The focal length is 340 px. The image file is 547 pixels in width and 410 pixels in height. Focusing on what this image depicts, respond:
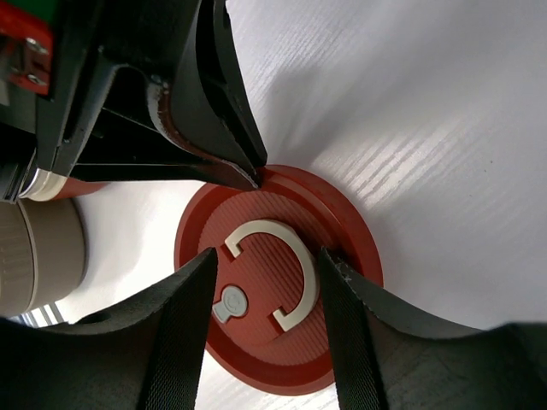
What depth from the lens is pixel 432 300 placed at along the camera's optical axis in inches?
5.50

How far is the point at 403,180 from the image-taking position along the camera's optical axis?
139mm

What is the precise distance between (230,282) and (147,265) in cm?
9.0

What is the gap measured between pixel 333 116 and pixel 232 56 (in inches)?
2.41

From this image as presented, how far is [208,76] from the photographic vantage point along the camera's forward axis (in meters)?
0.10

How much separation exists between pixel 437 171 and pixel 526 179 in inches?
1.15

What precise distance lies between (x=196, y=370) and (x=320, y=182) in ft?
0.30

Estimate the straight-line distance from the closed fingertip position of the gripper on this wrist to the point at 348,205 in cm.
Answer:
4.3

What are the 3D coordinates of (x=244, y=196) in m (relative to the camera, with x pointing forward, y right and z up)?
(0.172, -0.015, 0.006)

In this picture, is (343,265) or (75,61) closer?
(75,61)

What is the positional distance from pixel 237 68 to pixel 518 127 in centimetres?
10.1

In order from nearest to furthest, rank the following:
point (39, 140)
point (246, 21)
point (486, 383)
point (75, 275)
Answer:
point (486, 383) → point (39, 140) → point (246, 21) → point (75, 275)

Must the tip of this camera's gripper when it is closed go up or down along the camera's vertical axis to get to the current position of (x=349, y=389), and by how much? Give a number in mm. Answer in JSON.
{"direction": "down", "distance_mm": 26}

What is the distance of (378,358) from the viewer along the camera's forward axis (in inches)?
2.48

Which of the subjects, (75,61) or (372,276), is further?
(372,276)

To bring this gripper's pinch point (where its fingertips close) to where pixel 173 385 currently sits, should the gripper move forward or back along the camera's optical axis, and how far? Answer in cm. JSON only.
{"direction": "back", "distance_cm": 6.8}

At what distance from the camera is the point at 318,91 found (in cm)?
15.4

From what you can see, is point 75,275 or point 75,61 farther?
point 75,275

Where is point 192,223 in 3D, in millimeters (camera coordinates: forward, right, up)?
(189, -45, -9)

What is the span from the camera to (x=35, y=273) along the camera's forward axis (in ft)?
0.81

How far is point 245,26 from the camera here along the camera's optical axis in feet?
0.56

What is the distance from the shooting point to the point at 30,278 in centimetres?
24.4

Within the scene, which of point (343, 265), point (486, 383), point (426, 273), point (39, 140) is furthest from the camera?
point (426, 273)

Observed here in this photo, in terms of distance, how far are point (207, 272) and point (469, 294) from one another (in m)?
0.10

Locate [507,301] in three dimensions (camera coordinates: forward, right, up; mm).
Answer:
(125, 88, -35)

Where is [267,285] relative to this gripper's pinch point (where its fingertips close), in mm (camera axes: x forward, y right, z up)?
(18, 1, -19)

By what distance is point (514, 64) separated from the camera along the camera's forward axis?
0.12 metres
